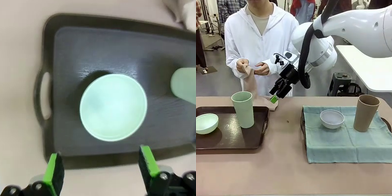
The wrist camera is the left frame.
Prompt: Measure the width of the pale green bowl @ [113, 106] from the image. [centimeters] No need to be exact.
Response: Something like 12 cm.

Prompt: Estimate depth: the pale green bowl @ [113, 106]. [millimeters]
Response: 322 mm from the camera.

